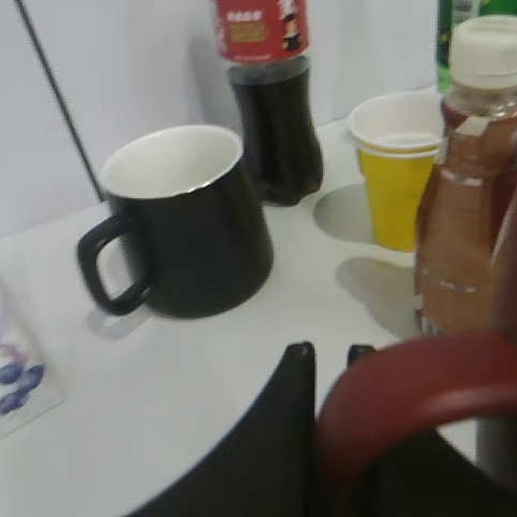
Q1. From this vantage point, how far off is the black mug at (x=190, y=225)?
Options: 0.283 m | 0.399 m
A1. 0.283 m

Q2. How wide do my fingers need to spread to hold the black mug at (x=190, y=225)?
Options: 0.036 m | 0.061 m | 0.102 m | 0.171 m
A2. 0.102 m

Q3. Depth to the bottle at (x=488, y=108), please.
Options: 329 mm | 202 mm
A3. 202 mm

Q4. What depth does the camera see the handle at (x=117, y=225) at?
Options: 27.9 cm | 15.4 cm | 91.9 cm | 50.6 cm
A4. 27.9 cm

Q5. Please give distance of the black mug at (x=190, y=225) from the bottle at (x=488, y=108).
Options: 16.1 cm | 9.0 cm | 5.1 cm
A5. 16.1 cm

